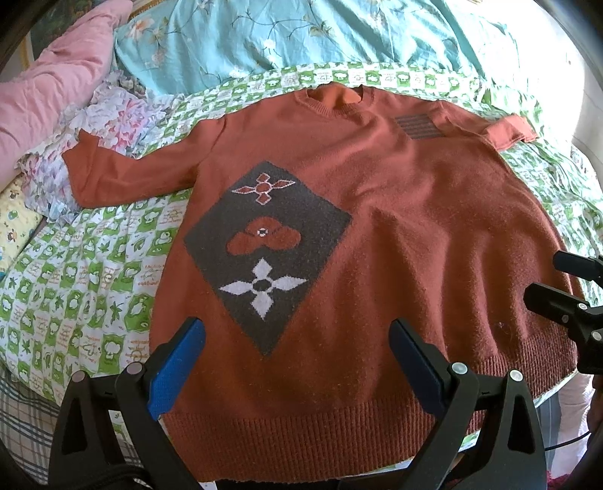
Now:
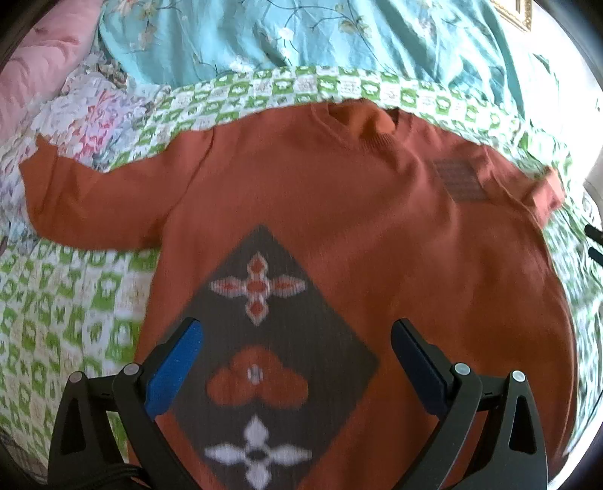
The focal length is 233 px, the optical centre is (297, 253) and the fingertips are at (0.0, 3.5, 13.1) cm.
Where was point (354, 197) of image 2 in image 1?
[329, 141]
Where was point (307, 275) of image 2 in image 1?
[296, 177]
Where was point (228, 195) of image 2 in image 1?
[240, 149]
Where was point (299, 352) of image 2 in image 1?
[293, 216]
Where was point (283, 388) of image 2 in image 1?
[283, 237]
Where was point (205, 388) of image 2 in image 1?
[226, 246]
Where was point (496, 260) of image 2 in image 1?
[450, 168]
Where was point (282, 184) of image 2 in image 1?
[277, 140]
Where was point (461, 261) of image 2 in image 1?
[418, 169]
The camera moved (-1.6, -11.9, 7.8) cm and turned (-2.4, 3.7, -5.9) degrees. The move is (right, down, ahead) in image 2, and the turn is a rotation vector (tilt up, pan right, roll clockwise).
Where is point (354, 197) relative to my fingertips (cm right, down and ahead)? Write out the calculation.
Match in image 1: (329, 141)
Lens distortion: too large to triangulate
Depth ≈ 23.8 cm
Right of the camera ≈ 6.1 cm
Down from the camera ≈ -5.9 cm
Offset = (right, down, depth) − fingertips = (6.1, -5.9, 23.8) − (0.0, 3.5, 13.1) = (6.1, -9.4, 10.7) cm
If I closed now, would that point be between the fingertips? no
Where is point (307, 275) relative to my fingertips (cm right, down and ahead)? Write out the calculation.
Match in image 1: (296, 177)
Lens distortion: small
Corrected for the turn = (296, 177) rotated by (2.4, -3.7, 5.9) degrees = (289, 165)
Parallax in y = 165 − 275 = -110 px
Pixels from centre = 165 − 253 = -88 px
Depth = (focal length × move down − pixels from centre × move ahead) / parallax = (233 × (-11.9) − (-88) × 7.8) / (-110) = (-2772.7 − (-686.4)) / (-110) = -2086.3 / (-110) = 19.0 cm
Right of the camera = (x − centre x) × depth / focal length = (307 − 297) × 19.0 / 233 = 0.8 cm
Down from the camera = (y − centre y) × depth / focal length = (275 − 253) × 19.0 / 233 = 1.8 cm
Offset = (right, down, depth) − fingertips = (0.8, 1.8, 19.0) − (0.0, 3.5, 13.1) = (0.8, -1.7, 5.9) cm
If I closed now, would that point be between the fingertips? no
